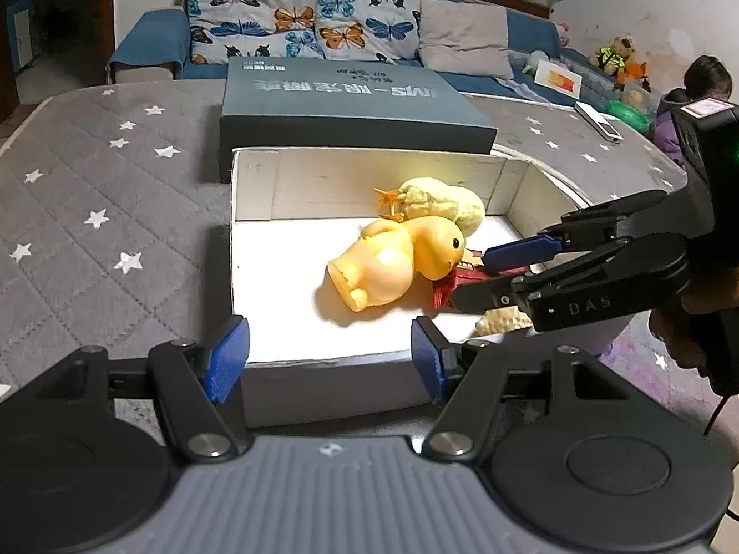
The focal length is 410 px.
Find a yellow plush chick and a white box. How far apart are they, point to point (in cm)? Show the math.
Yellow plush chick: at (376, 269), depth ≈ 25.6 cm
White box: at (320, 362), depth ≈ 16.9 cm
Gap in the image plane ≈ 4.5 cm
Depth gap = 25.6 - 16.9 = 8.7 cm
Distance = √(gap in the image plane² + depth gap²) = √(4.5² + 8.7²) = 9.8 cm
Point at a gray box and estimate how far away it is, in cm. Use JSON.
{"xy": [277, 101], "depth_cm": 37.9}
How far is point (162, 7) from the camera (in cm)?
175.7
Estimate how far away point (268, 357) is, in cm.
24.1
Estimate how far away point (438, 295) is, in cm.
27.9
